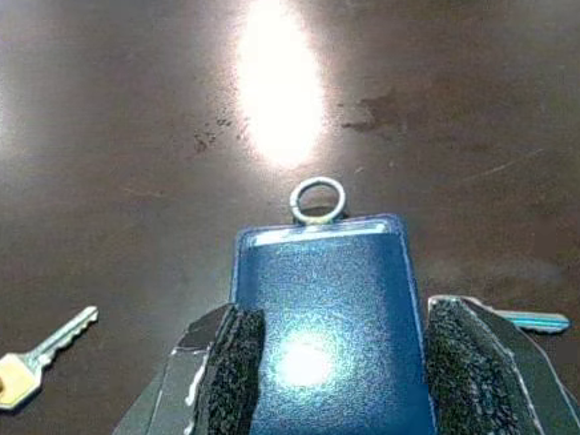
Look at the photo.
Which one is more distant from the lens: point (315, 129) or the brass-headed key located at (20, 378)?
point (315, 129)

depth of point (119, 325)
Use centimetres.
20.5

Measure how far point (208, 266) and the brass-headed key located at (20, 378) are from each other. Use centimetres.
8.0

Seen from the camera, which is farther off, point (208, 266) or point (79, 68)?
point (79, 68)

